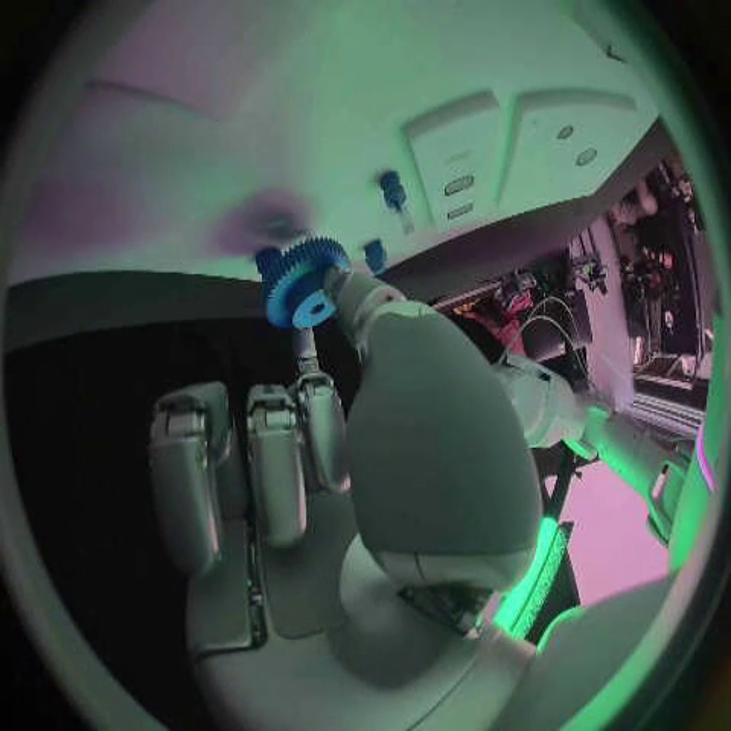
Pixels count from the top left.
**Is the blue peg near (393, 189) less than 70 mm out from the lens?**
nope

**Determine whether point (465, 218) or point (402, 239) is closer to the camera.**
point (465, 218)

**Can you tell me whether point (446, 145) or point (427, 197) is closer to the camera?**
point (446, 145)

**How far away from the viewer does point (482, 165) sit?**
98 mm

**If you stretched a string from the blue peg near (393, 189) straight to point (465, 218), how long would it be?**
103 mm

**what depth is point (416, 189) at**
126 mm

